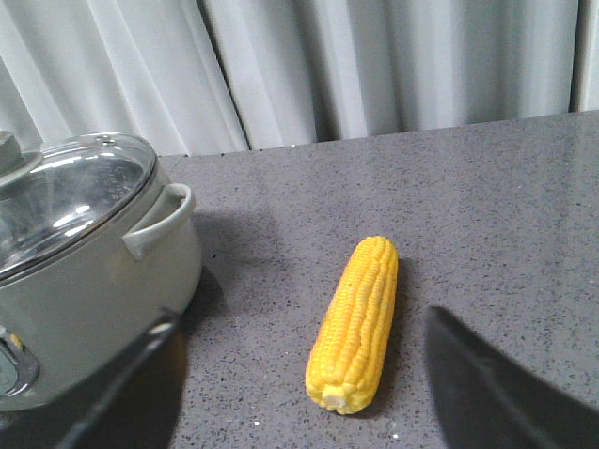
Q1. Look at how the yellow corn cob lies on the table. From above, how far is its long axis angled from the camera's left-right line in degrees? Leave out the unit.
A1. 68

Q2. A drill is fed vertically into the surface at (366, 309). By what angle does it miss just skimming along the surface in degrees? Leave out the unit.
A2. 63

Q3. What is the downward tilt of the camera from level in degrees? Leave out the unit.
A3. 34

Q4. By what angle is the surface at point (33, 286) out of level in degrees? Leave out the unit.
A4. 86

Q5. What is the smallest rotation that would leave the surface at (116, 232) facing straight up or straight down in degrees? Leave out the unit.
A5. 80

